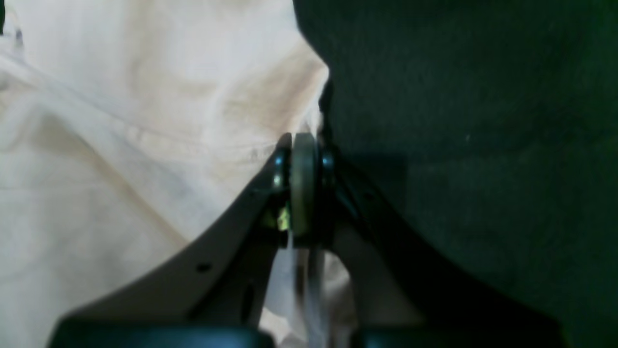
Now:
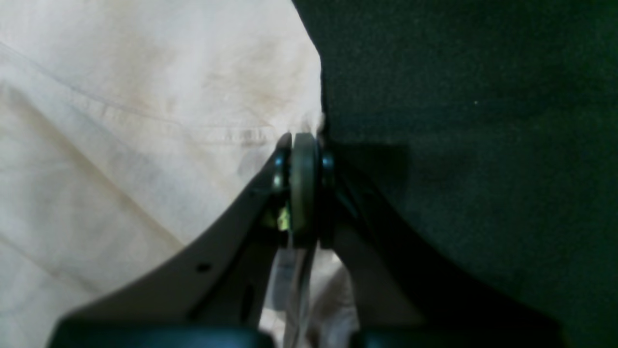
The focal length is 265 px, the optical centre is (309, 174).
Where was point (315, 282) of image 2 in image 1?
[324, 294]
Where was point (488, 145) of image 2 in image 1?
[480, 174]
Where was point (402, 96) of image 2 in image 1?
[403, 131]
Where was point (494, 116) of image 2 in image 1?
[485, 149]
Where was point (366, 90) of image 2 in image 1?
[370, 125]
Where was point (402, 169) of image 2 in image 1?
[403, 194]
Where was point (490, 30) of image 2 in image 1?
[480, 75]
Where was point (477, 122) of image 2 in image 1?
[470, 153]
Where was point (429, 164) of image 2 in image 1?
[427, 190]
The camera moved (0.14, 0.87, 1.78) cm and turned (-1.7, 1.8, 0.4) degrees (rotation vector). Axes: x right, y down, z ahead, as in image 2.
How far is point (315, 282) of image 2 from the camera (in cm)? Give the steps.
Match in image 1: (324, 294)
Lens distortion: small
With the camera's turn undone = (324, 294) rotated by (1.7, -1.8, -0.4) degrees = (316, 284)
Disparity in y = 284 - 282 = 2 px, too small to triangulate
Depth by eye ≈ 12.4 cm
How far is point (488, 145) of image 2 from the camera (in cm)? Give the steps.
Match in image 1: (480, 174)
Lens distortion: small
With the camera's turn undone = (480, 174) rotated by (1.7, -1.8, -0.4) degrees = (468, 165)
Disparity in x = 468 - 488 = -20 px
Pixels from centre = 468 - 309 = 159 px
Depth = (focal length × move right - pixels from centre × move ahead) / disparity = (265 × 0.14 - 159 × 1.78) / (-20) = (37.1 - 283.02) / (-20) = -245.92 / (-20) = 12.3 cm
